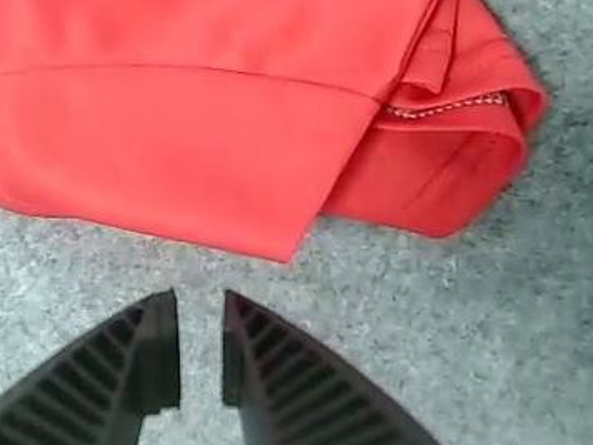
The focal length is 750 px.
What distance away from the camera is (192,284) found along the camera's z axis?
24.5 centimetres

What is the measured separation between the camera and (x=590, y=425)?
0.774 ft

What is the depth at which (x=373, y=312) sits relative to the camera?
0.240 meters

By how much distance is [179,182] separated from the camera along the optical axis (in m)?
0.212

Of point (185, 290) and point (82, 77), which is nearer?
point (82, 77)

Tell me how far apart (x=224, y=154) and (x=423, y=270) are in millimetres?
73

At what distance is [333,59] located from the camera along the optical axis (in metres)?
0.216

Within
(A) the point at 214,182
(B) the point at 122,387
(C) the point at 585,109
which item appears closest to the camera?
(B) the point at 122,387

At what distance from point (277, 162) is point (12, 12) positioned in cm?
9.4

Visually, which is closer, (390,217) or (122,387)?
(122,387)

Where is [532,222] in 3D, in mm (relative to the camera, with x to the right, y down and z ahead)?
(71, 0, 236)

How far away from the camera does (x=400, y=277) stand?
0.785ft

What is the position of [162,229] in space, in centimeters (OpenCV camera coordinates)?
(-3.8, 0.2, 21.1)

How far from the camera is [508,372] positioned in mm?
237

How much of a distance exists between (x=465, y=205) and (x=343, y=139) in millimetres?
43

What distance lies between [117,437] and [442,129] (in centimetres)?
14.2

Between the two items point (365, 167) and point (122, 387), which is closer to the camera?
point (122, 387)

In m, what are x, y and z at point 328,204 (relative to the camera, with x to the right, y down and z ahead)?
(0.010, -0.005, 0.223)

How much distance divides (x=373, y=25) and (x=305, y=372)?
131 mm

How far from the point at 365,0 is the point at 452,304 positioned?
0.095 meters

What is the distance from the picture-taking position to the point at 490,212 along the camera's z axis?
0.237 m

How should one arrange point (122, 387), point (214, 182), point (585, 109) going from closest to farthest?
1. point (122, 387)
2. point (214, 182)
3. point (585, 109)

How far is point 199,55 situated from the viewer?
0.732ft
